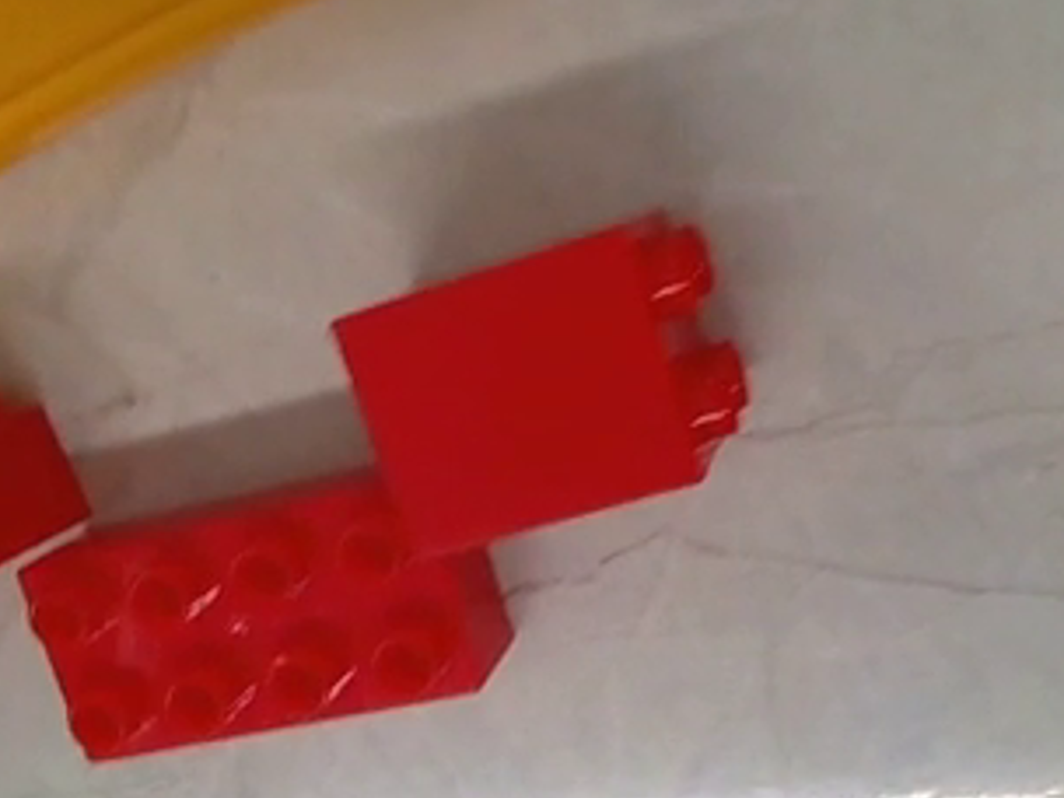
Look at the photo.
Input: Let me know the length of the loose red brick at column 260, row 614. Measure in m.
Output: 0.07 metres
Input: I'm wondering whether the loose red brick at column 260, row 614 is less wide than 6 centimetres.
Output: yes
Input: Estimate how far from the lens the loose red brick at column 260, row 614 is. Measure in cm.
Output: 19 centimetres
